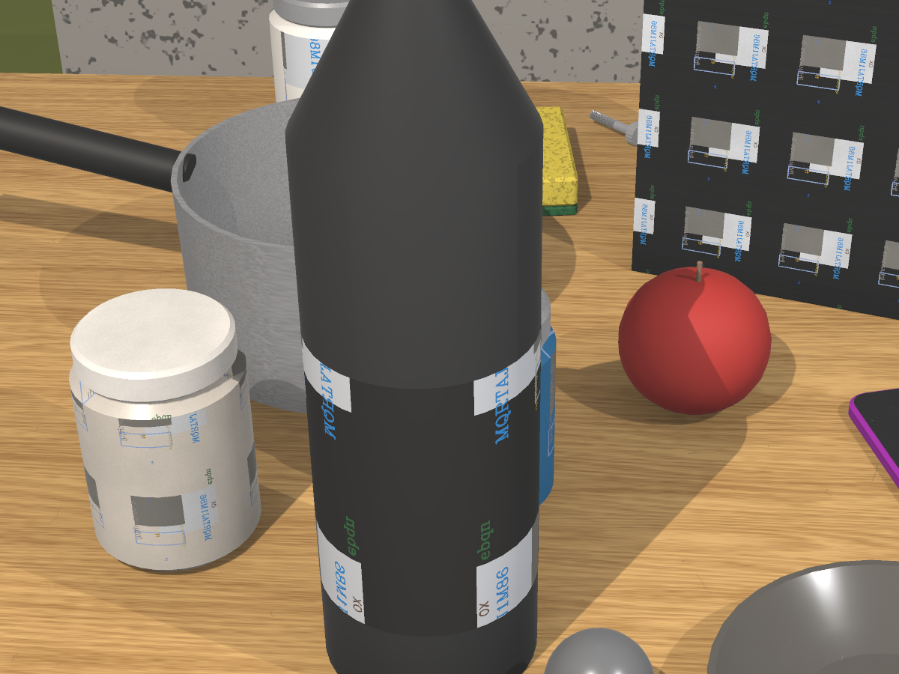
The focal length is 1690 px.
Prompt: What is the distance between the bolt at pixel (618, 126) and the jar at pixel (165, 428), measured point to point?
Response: About 478 millimeters, straight-line.

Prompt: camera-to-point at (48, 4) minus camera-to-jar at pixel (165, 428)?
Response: Depth difference is 2341 millimeters.

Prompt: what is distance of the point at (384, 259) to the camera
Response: I'd estimate 555 millimeters.

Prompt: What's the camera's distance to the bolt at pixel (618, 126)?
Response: That's 1077 millimeters.

